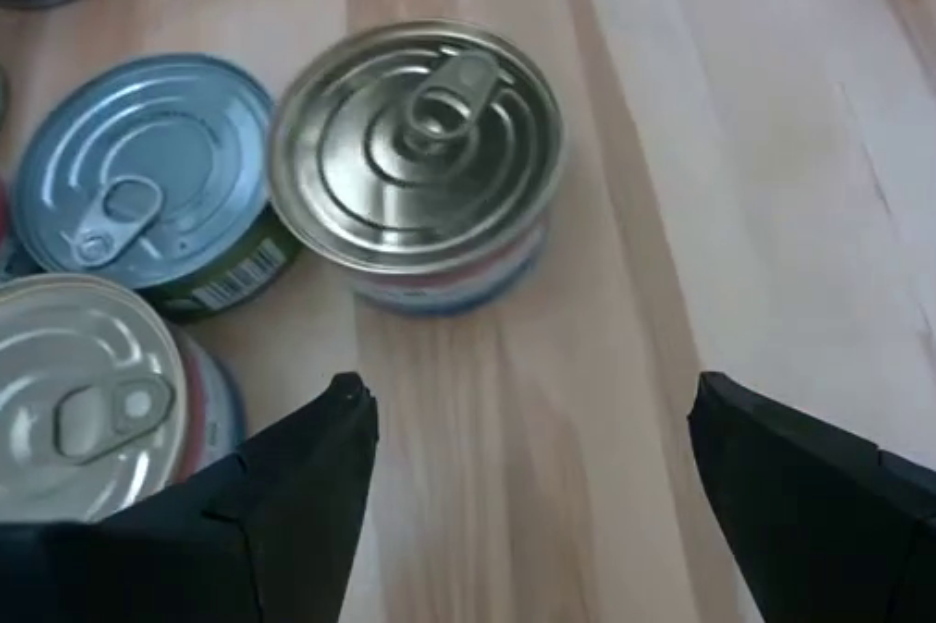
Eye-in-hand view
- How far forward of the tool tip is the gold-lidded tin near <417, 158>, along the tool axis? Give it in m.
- 0.077 m in the pointing direction.
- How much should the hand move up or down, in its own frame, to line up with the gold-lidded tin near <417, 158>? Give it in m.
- Shift 0.036 m up.
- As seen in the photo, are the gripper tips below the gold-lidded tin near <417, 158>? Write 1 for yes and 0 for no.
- 1.
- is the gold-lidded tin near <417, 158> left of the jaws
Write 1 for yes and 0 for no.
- 1
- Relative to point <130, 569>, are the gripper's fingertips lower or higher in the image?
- In the image, the gripper's fingertips appear higher than point <130, 569>.
